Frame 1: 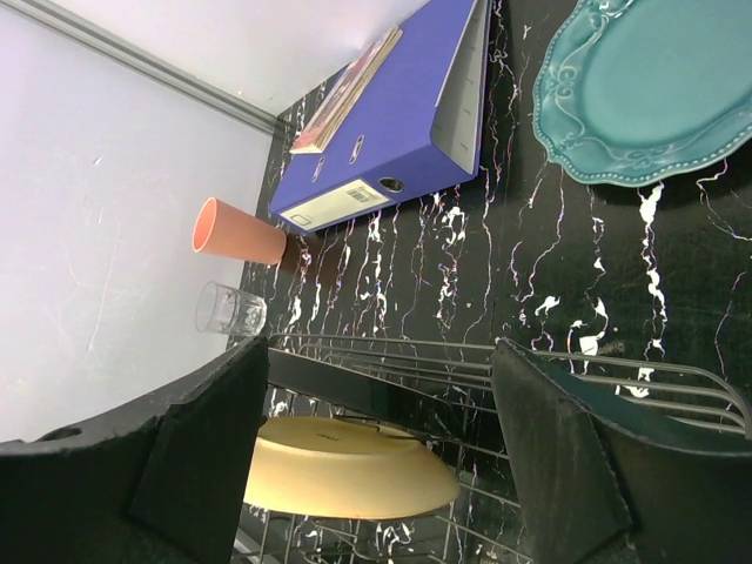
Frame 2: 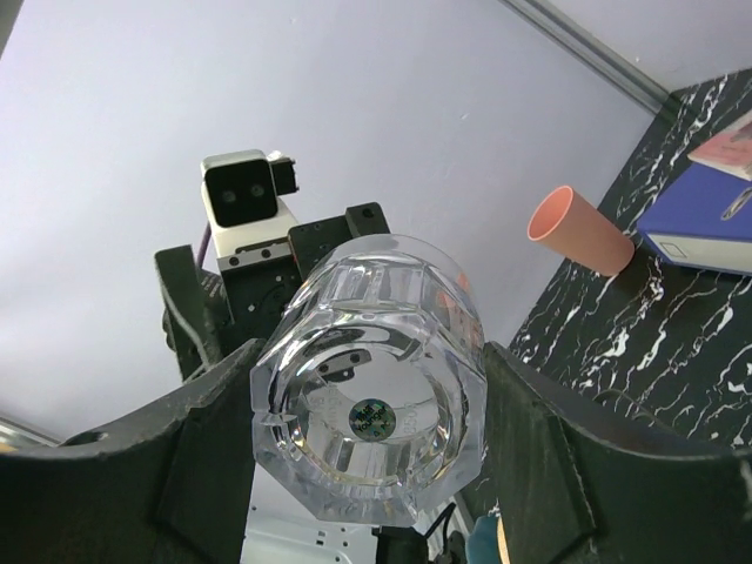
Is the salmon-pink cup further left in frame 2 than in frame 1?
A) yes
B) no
B)
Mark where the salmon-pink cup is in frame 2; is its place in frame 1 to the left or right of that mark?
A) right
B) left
B)
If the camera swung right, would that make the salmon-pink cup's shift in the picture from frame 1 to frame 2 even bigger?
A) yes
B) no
B)
